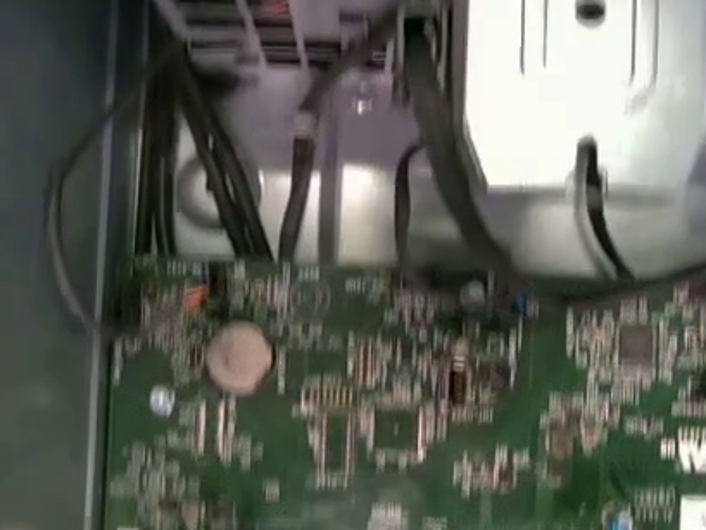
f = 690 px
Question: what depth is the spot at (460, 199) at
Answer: 15 centimeters or so.

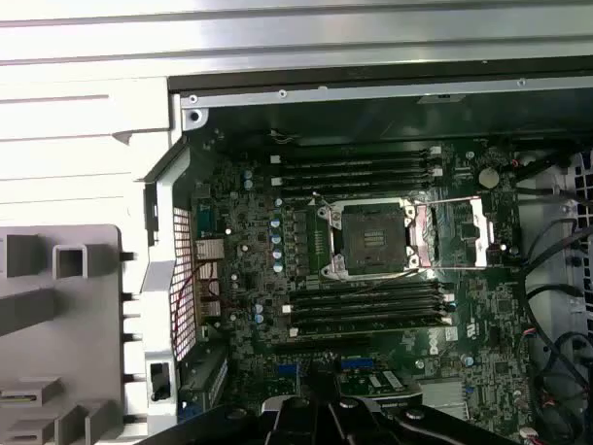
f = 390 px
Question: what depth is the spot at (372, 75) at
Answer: 22 centimeters or so.

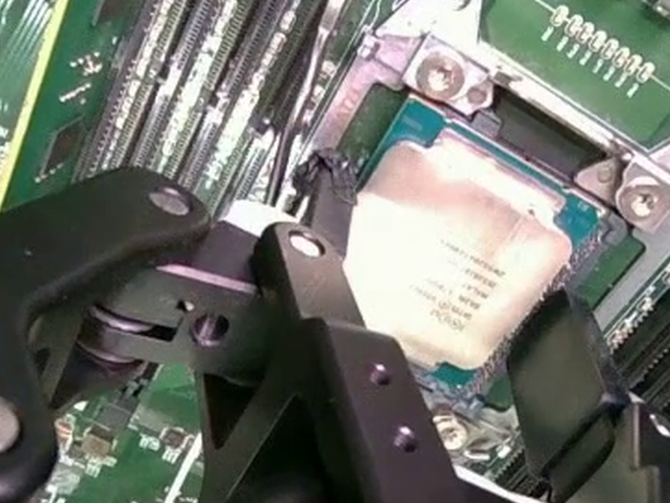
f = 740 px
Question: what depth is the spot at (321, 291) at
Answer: 10 centimeters or so.

